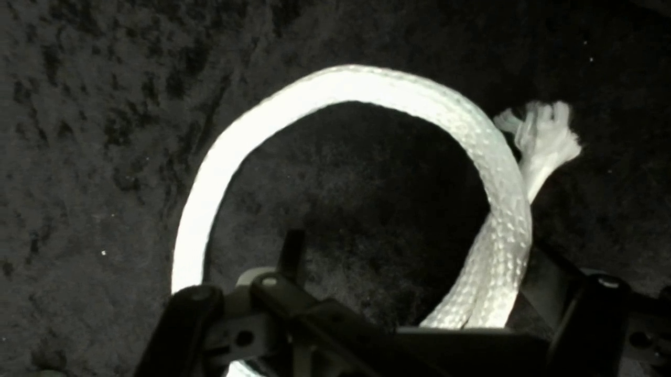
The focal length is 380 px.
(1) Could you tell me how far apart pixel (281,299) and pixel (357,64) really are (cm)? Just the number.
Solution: 9.6
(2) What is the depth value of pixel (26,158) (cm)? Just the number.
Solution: 18.7
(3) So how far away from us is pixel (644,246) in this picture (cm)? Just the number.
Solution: 15.9
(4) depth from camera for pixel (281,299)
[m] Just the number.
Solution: 0.106
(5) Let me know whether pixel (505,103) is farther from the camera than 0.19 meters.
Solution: No
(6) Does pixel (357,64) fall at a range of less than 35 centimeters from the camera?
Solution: Yes
